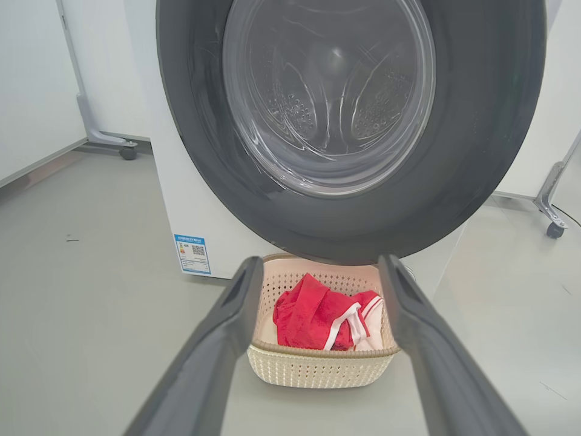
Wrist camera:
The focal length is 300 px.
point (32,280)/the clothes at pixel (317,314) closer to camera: the clothes at pixel (317,314)
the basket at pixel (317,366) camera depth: 453 mm
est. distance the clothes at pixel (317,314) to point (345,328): 56 mm
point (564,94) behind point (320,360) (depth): 453 mm
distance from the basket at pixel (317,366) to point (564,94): 1158 mm
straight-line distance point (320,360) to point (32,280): 584 mm
